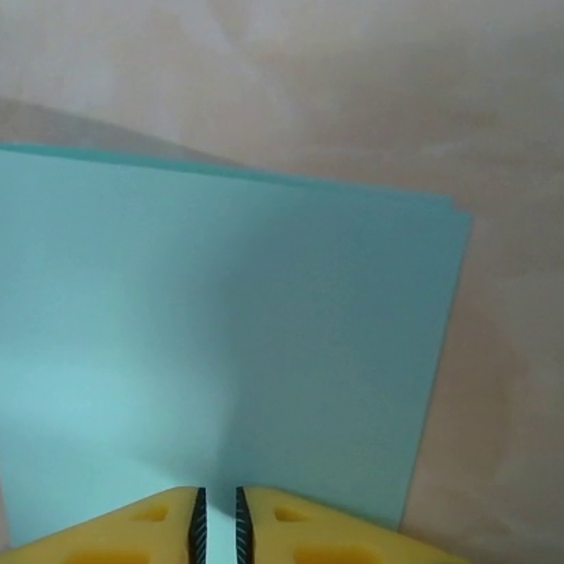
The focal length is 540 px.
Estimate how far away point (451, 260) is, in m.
0.063
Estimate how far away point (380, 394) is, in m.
0.072
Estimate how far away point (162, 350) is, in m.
0.093
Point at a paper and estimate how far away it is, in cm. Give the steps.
Pixel: (190, 324)
Edge pixels: (207, 166), (207, 487)
Apparent size = 487 − 166 = 321 px
True size ≈ 5.5 cm
Distance from the camera = focal length × true size / apparent size = 540 × 5.5 / 321 = 9.3 cm
